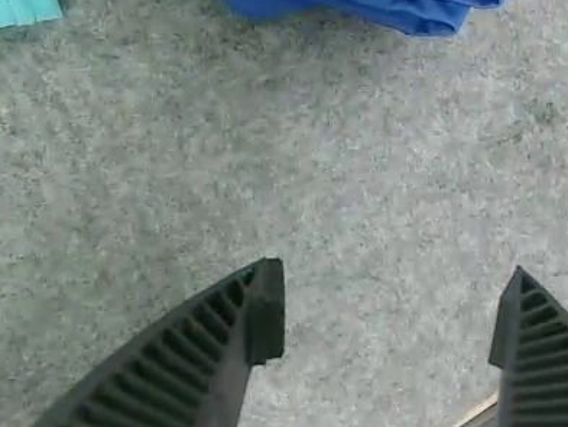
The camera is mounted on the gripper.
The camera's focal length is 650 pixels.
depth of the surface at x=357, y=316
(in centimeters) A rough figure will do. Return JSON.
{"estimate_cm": 29}
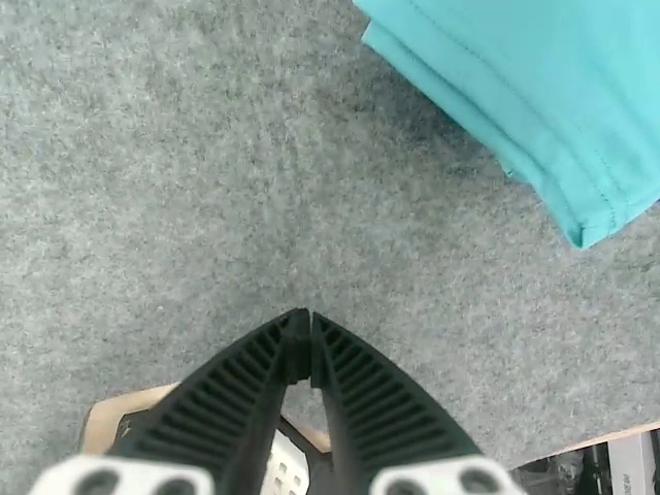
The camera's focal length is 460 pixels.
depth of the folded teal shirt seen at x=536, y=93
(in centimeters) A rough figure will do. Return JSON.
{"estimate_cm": 16}
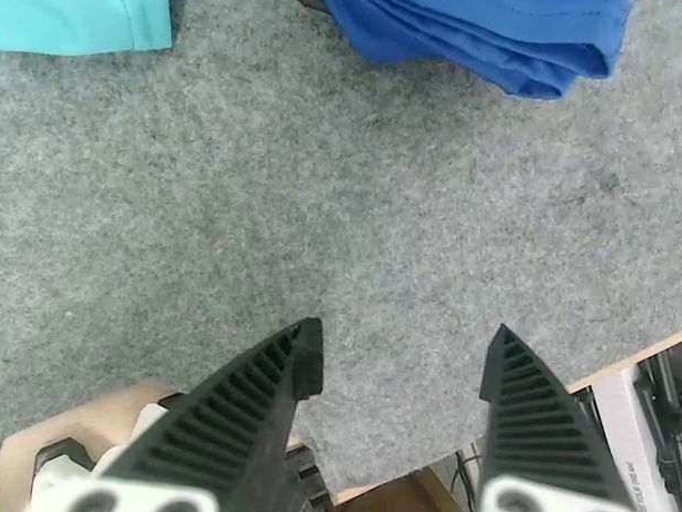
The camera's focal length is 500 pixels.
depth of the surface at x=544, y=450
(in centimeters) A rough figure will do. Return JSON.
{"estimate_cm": 9}
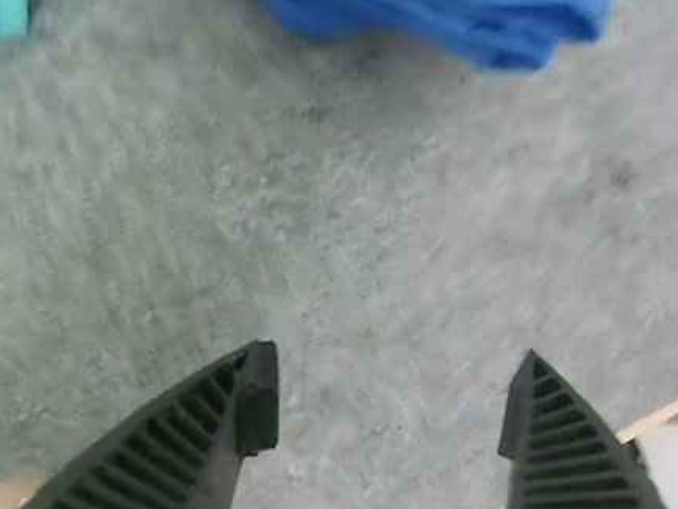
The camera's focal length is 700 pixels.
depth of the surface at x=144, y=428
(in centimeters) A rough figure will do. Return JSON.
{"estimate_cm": 10}
